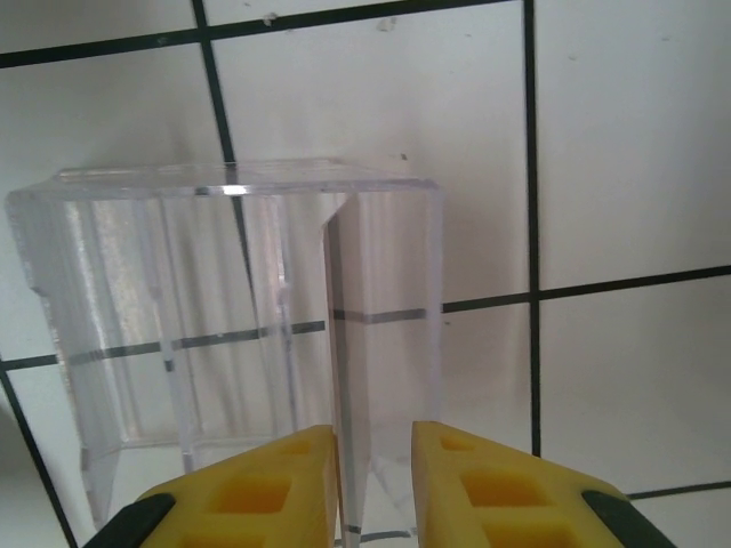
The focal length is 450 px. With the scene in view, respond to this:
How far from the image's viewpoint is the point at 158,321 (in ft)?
0.533

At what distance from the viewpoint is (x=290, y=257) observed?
0.158 m

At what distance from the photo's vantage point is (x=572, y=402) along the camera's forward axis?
18.0 centimetres

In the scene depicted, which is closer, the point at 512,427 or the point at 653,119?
the point at 653,119

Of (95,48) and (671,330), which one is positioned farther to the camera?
(671,330)

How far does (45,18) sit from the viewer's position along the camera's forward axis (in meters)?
0.134

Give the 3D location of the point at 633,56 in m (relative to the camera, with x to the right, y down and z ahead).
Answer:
(0.086, -0.071, 0.143)

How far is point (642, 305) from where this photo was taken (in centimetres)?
16.9

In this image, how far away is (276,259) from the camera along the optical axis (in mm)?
158

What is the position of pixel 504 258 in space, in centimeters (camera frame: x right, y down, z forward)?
(5.0, -0.7, 16.1)

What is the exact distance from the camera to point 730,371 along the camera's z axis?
0.586ft

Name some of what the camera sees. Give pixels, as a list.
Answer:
- thin credit card (335,343)
- clear tray (137,297)

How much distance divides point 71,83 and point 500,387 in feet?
0.597

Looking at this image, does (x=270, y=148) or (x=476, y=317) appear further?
(x=476, y=317)

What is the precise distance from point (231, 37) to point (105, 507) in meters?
0.189

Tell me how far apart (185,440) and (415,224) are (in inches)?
4.86

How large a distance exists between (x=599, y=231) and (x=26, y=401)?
0.222 meters

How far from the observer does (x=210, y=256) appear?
6.16 inches
